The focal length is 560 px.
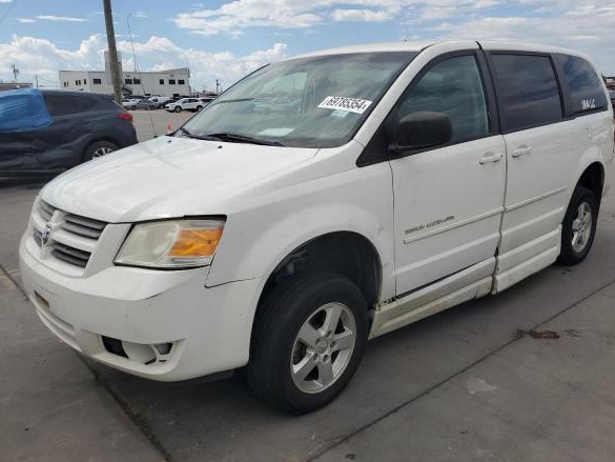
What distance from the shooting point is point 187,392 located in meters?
3.06

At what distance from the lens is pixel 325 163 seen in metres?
2.69

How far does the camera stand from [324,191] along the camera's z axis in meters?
2.65

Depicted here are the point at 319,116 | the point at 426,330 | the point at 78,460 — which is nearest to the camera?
the point at 78,460

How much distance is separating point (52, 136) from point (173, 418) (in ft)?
25.2

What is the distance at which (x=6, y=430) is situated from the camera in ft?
9.07

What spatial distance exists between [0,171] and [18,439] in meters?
7.34

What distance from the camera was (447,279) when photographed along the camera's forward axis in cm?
339

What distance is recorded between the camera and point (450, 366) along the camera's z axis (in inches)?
129

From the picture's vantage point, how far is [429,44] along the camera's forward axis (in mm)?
3360

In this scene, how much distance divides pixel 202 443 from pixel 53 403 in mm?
932

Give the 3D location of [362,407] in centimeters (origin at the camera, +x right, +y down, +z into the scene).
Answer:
(28, 90, 287)

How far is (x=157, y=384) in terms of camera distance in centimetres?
290

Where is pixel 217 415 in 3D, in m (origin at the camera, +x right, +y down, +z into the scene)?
(-0.45, 0.92, 2.84)

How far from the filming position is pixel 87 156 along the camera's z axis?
9.63 meters

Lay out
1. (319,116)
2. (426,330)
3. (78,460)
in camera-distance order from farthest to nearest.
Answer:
(426,330) → (319,116) → (78,460)

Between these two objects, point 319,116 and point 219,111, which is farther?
point 219,111

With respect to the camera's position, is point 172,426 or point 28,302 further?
point 28,302

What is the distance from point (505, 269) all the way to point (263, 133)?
6.29 ft

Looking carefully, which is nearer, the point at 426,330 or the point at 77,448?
the point at 77,448

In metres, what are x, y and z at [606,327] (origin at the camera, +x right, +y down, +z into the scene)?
(2.01, 0.65, 3.77)

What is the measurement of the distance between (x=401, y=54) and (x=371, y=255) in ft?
3.98

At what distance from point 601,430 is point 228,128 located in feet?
8.39
